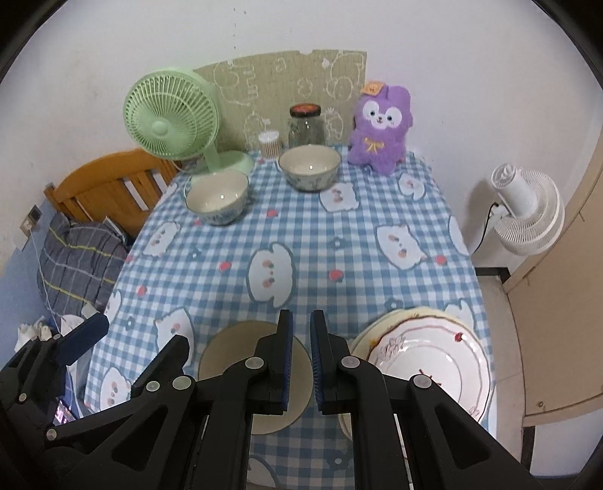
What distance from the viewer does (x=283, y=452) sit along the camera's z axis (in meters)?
0.21

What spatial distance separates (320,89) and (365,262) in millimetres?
429

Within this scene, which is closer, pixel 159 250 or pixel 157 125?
pixel 157 125

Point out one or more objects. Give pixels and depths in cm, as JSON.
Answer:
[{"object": "stacked plates", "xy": [426, 362], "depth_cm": 24.2}]

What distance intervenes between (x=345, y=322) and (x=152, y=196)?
0.80 m

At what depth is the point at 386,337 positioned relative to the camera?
0.807 ft

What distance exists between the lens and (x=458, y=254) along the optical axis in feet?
1.16

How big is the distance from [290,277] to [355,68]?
497mm

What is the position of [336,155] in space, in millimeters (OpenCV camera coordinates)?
(75, -214, 443)

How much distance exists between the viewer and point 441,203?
0.42 metres

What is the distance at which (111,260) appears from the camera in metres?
0.72

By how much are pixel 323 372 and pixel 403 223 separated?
1.306 feet

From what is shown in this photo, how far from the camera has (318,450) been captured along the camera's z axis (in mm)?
214

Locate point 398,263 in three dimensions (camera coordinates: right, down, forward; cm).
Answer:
(16.2, 0.8, 35.8)

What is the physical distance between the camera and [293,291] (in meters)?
0.35

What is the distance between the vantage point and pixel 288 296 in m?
0.34

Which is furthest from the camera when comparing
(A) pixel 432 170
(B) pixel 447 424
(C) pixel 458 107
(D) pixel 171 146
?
(A) pixel 432 170

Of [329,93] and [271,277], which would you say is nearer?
[271,277]
